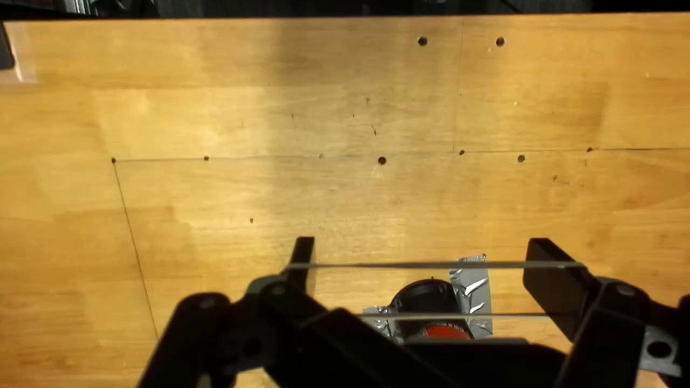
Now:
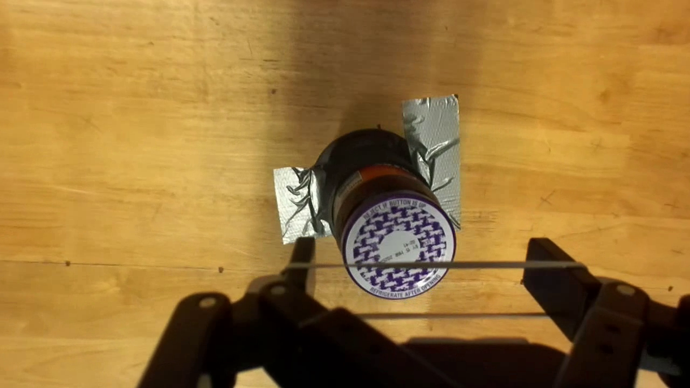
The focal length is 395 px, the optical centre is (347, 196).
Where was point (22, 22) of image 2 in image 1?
[203, 242]
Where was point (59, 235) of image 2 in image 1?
hidden
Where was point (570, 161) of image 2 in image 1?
hidden
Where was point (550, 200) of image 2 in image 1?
hidden
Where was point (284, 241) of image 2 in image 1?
hidden
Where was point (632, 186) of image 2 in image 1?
hidden
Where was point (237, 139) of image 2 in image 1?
[338, 294]
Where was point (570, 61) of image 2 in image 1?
[563, 226]
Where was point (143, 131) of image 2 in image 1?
hidden
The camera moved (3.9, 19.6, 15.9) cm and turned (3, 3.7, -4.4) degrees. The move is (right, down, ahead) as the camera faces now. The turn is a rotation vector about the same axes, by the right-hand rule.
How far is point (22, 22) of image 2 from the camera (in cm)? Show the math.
Match in image 1: (203, 242)
Lens distortion: small
With the camera's turn undone = (203, 242) rotated by (-3, -3.7, 4.4) degrees = (168, 252)
Shift in y = 252 - 22 = 230 px
Pixels from centre = 252 - 196 = 56 px
Depth = (focal length × move down - pixels from centre × move ahead) / shift = (395 × 19.6 - 56 × 15.9) / 230 = (7742 - 890.4) / 230 = 6851.6 / 230 = 29.8 cm
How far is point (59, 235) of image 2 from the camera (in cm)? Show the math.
Match in image 1: hidden, so can't triangulate
Depth ≈ 34.6 cm
